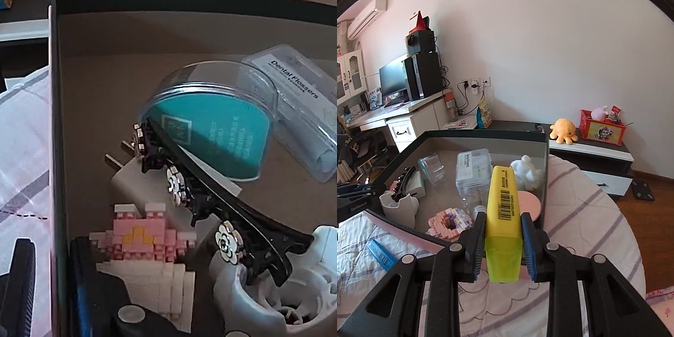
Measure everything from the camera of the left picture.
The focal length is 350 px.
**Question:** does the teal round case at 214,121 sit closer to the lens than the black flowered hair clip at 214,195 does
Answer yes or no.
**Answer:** No

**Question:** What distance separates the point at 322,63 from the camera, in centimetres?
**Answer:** I'd estimate 30 centimetres.

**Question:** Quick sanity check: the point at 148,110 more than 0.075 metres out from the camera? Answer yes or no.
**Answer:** Yes

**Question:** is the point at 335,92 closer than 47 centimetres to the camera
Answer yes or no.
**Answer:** Yes

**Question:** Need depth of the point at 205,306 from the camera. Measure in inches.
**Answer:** 5 inches or so.

